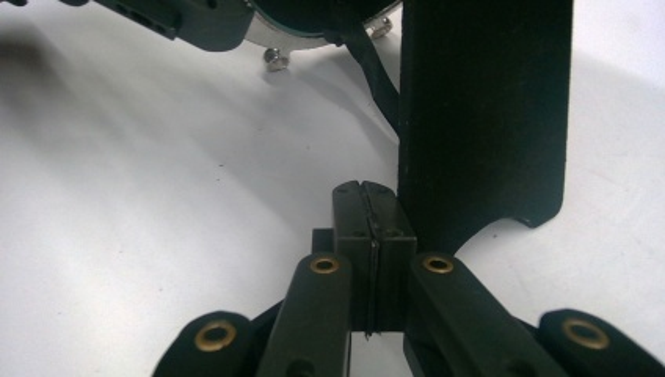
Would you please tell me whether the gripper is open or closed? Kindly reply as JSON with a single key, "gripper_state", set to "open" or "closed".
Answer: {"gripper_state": "closed"}
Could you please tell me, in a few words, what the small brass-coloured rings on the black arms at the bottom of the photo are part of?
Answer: The gripper's joints.
For this image, determine the depth of pixel (154, 204). Reply in plain English.
Answer: Depth: 0.123 m.
Is pixel (46, 156) at a shallower depth than pixel (366, 270)? True or false?
Answer: False.
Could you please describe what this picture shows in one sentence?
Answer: A black robotic gripper with brass-coloured rings at its joints is seen over a white surface, with a flat black panel beside it and a dark round object with a silvery rim, partly in view, at the top.
